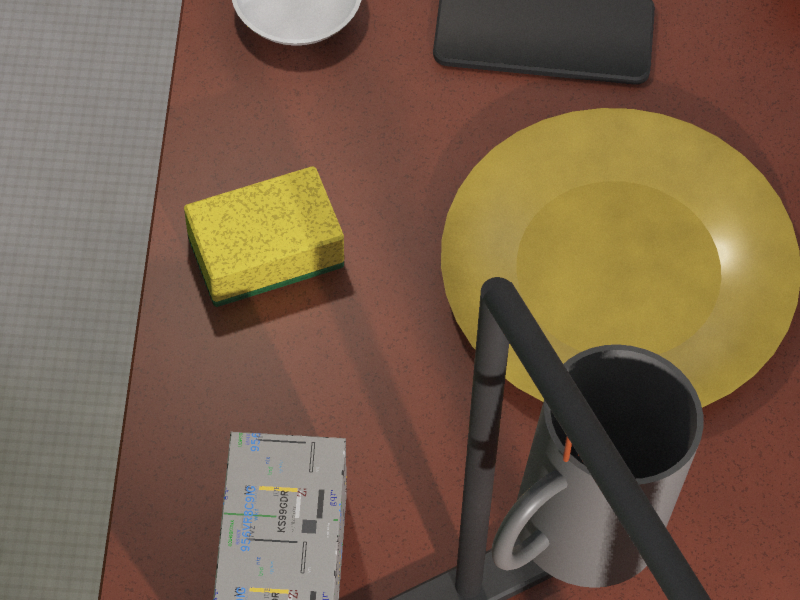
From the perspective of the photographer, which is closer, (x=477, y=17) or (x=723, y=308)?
(x=723, y=308)

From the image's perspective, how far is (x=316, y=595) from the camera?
52.21 inches

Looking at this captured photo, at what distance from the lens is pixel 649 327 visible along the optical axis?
4.909 ft

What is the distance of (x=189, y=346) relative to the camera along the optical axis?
149.0 cm

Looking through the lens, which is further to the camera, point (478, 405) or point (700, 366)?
point (700, 366)

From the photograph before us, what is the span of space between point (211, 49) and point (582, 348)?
1.090 ft

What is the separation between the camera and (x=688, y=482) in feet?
4.755

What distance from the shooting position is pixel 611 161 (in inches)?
61.04

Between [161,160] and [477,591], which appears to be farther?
[161,160]

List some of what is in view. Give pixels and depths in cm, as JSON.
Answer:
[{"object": "mug", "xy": [567, 491], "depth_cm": 112.0}]

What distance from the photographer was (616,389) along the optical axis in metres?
1.165

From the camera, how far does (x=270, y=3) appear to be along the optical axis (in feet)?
5.293

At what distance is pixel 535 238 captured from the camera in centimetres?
152.7

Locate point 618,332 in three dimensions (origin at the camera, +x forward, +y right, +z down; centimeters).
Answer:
(149.4, 13.8, 2.0)

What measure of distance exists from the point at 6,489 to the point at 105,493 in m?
0.101

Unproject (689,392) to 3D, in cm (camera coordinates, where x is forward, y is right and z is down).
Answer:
(112.6, 13.7, 4.4)

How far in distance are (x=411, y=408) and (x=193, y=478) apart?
142 millimetres

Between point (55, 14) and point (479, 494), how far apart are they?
1.559 meters
